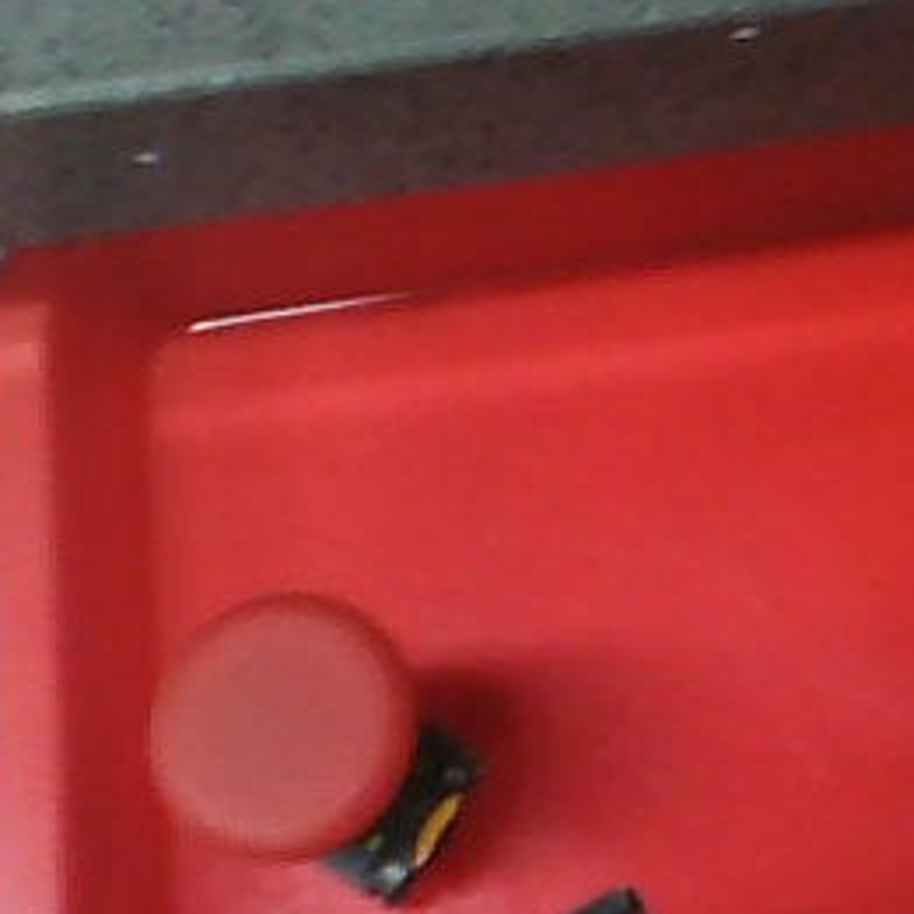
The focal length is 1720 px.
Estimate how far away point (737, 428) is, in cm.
33.3
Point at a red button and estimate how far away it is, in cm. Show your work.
Position in the image: (288, 705)
Opposite edges: (155, 726), (414, 726)
Span in pixels = 414 - 155 = 259 px
Actual span ≈ 3.8 cm
Depth = focal length × actual span / span in pixels = 1720 × 3.8 / 259 = 25.2 cm
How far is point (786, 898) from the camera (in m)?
0.308
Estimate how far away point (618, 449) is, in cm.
33.3
